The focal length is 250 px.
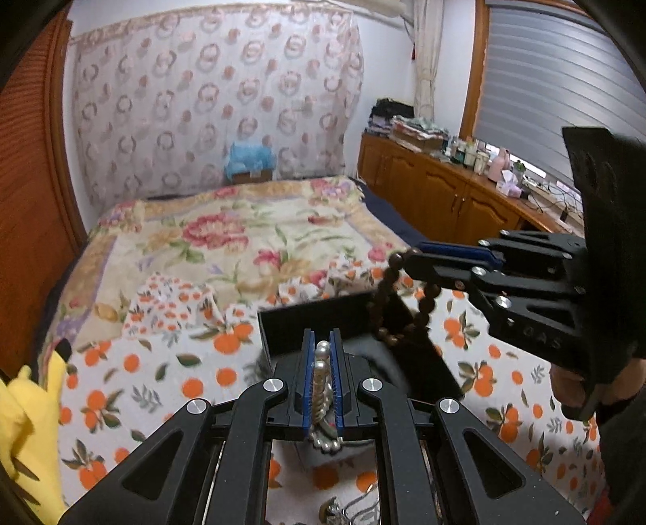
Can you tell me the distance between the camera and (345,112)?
1.72 metres

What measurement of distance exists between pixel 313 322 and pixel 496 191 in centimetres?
134.4

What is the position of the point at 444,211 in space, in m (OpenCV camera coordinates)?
(0.760, -0.393, 1.386)

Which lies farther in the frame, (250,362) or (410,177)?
(410,177)

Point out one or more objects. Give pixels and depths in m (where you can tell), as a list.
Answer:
- pearl necklace (321,388)
- black box (323,319): 0.221 m

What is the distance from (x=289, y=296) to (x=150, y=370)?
1.438ft

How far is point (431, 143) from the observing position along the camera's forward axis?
4.692 feet

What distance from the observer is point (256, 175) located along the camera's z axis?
1636 mm

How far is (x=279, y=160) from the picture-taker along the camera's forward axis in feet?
5.97

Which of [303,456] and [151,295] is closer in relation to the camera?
[303,456]

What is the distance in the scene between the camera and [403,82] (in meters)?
1.66

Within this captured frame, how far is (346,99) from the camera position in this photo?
1.64 meters

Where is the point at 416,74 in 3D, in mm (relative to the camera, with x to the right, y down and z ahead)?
(781, -1661, 1443)

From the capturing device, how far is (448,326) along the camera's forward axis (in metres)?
0.27

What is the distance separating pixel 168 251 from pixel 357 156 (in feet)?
6.10

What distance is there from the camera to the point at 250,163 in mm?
1661

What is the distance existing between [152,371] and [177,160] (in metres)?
1.83

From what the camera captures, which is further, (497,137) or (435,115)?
(435,115)
